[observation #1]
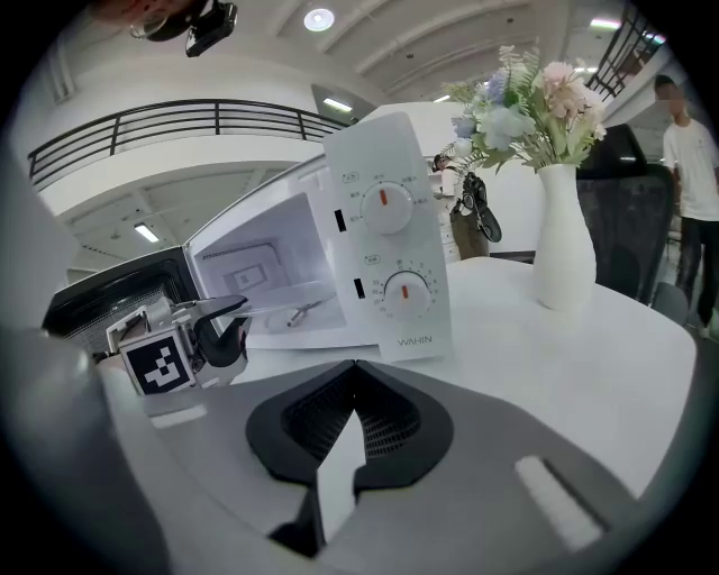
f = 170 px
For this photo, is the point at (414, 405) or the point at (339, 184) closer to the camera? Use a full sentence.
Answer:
From the camera's viewpoint, the closer of the point at (414, 405) and the point at (339, 184) is the point at (414, 405).
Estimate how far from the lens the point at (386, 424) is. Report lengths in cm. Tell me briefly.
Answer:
The point at (386, 424) sits 7.4 centimetres from the camera.
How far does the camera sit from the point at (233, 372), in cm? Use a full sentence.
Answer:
Along the camera's viewing axis, the point at (233, 372) is 14.8 centimetres out.
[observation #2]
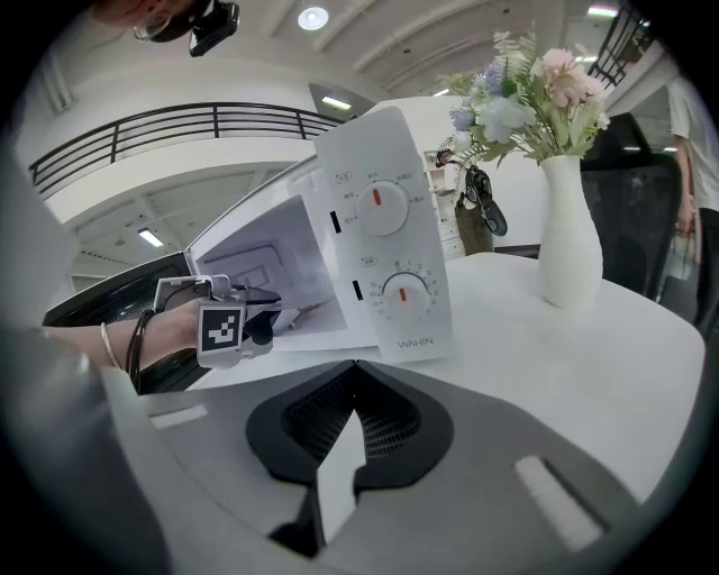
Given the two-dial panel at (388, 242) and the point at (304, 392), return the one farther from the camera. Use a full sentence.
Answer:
From the camera's viewpoint, the farther of the two-dial panel at (388, 242) and the point at (304, 392) is the two-dial panel at (388, 242).
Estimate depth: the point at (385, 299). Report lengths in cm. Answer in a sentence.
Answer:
The distance from the camera to the point at (385, 299) comes out to 14.0 centimetres.
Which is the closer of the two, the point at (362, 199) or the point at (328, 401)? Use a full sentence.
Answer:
Of the point at (362, 199) and the point at (328, 401), the lower depth value goes to the point at (328, 401).
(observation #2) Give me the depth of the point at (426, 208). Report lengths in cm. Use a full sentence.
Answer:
The camera is separated from the point at (426, 208) by 11.0 centimetres.
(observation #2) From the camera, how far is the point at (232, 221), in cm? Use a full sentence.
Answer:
The point at (232, 221) lies at roughly 18.1 centimetres from the camera.
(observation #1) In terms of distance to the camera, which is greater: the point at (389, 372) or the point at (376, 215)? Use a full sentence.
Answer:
Between the point at (389, 372) and the point at (376, 215), the more distant from the lens is the point at (376, 215).
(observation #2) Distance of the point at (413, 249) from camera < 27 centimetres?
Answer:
yep
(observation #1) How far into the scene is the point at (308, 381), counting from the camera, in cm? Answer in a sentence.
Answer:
The distance from the camera to the point at (308, 381) comes out to 7.8 centimetres.
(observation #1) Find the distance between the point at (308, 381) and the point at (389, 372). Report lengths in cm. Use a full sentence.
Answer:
distance from the point at (308, 381) to the point at (389, 372) is roughly 4.4 centimetres
